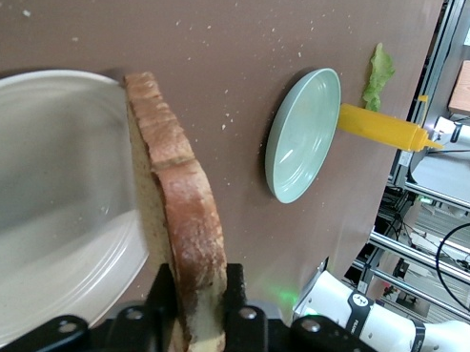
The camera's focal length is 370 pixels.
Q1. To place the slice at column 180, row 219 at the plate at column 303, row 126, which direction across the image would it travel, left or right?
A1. right

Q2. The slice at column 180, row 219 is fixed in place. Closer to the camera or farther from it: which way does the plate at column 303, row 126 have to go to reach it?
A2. closer

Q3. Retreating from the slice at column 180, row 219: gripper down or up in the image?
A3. down

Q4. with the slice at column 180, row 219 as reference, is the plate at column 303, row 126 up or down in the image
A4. up

